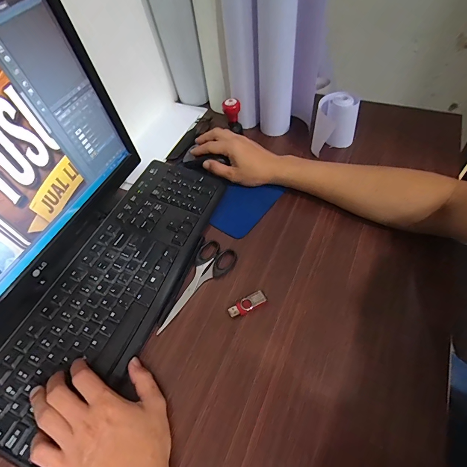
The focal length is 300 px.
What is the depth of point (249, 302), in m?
0.393
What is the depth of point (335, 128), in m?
0.508
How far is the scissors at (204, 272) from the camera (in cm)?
42.3
